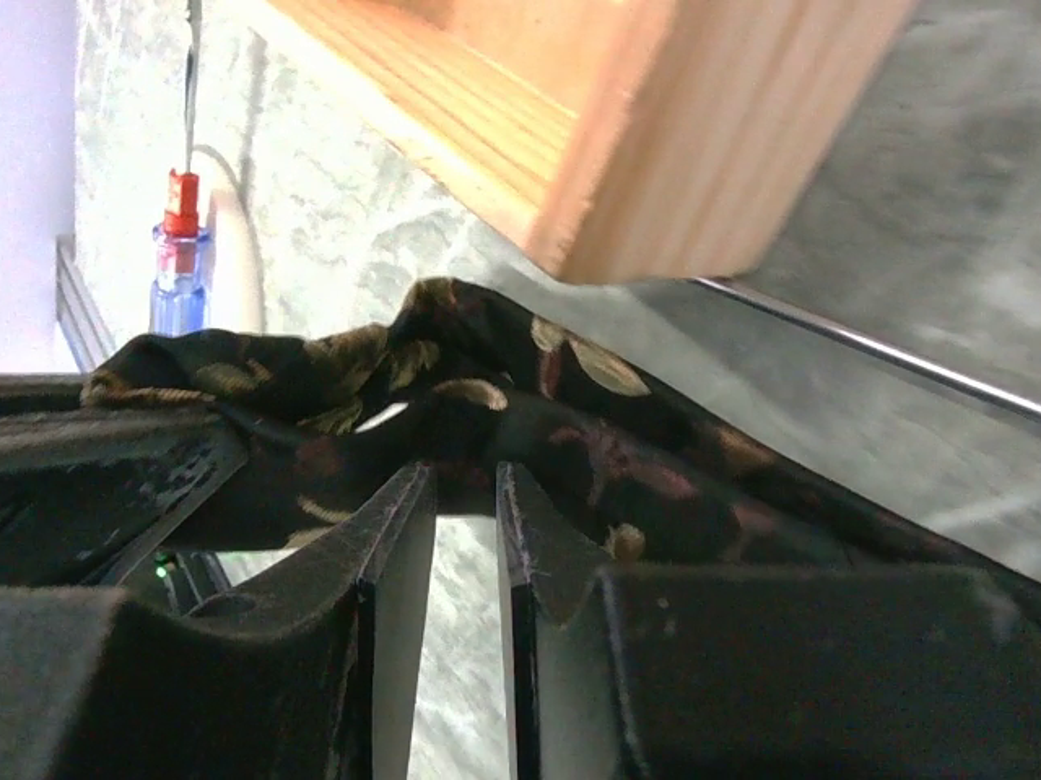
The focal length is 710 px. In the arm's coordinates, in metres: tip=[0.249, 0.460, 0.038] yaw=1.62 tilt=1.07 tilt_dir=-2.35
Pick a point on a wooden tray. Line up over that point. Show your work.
Wooden tray: pixel (620, 122)
Where the gripper would land: (465, 475)
Offset right in the picture ~ 0.063 m
Offset up in the picture ~ 0.059 m
Picture right, in the arm's axes = (cos(yaw), sin(yaw)) = (cos(1.62), sin(1.62)) = (-0.049, 0.999)
Picture up, in the arm's axes = (-sin(yaw), cos(yaw)) = (-0.999, -0.049)
Move = offset right * picture right + offset up * picture up = 0.063 * (-0.049, 0.999) + 0.059 * (-0.999, -0.049) = (-0.062, 0.060) m
New position = tip + move = (0.249, 0.460) + (-0.062, 0.060) = (0.187, 0.520) m
Distance to move = sqrt((-0.062)**2 + 0.060**2) = 0.086 m
Lined up already (within 0.02 m)? 0.086 >= 0.02, so no
